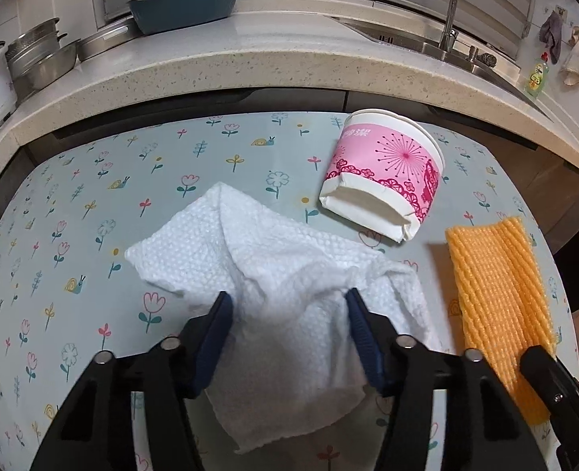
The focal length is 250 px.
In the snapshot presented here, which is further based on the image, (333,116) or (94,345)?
(333,116)

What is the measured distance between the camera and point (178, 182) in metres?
0.174

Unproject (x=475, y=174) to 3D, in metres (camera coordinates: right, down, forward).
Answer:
(0.192, -0.062, 0.196)

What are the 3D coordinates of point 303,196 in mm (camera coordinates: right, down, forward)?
(10, -26, 166)

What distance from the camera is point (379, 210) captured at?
0.447 ft

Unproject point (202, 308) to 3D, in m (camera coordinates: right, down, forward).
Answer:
(-0.046, 0.038, 0.119)

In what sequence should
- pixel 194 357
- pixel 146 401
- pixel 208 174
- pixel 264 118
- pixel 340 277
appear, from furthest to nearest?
pixel 264 118 > pixel 208 174 > pixel 340 277 > pixel 194 357 > pixel 146 401

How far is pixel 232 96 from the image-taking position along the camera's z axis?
221 mm

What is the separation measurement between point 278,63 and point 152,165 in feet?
0.496

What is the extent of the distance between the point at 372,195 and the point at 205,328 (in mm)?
108

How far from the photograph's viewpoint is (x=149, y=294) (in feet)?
0.404

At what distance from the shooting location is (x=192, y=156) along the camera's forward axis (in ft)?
0.628

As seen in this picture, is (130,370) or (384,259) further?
(384,259)

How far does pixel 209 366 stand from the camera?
7.6cm

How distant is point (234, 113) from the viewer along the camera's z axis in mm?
237

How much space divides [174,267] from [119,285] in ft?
0.138

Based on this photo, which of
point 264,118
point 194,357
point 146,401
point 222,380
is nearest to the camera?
point 146,401

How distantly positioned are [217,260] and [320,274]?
57mm

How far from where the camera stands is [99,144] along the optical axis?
21.5 cm

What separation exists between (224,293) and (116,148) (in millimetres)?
220

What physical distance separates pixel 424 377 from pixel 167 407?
72mm

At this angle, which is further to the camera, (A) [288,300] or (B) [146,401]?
(A) [288,300]

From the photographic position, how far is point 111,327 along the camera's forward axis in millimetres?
109
